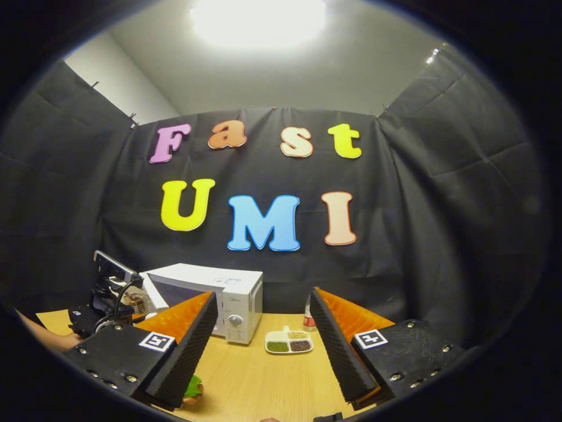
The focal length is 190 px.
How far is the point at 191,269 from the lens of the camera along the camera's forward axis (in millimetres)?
678

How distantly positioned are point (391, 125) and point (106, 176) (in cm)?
188.4

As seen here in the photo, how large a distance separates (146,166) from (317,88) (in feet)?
7.333

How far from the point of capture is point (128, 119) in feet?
3.268

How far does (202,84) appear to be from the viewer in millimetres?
1780

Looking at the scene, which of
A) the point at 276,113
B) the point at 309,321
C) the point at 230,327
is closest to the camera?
the point at 230,327

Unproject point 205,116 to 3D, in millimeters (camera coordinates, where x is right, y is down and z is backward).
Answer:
(-496, -739, -1065)

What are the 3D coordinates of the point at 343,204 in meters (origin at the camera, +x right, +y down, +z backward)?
(0.314, -0.036, -0.908)

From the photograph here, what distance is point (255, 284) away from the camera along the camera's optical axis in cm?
58.8

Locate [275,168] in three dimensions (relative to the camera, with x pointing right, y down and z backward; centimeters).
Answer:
(-2.6, -25.2, -96.2)

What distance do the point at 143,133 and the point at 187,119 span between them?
378 millimetres

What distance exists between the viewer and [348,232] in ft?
2.854

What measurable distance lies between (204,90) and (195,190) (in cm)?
206.7

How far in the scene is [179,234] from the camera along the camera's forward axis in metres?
0.869

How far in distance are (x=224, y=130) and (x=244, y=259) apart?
85.6 centimetres

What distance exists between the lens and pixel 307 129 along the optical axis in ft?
3.382

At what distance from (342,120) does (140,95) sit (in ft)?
7.805

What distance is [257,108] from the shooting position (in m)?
1.086

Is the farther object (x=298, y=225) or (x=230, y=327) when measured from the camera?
(x=298, y=225)

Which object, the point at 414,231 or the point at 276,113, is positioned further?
the point at 276,113

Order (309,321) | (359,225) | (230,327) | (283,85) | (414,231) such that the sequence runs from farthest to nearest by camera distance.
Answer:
(283,85), (359,225), (414,231), (309,321), (230,327)

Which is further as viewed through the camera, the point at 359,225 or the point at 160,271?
the point at 359,225

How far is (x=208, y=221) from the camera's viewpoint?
35.09 inches
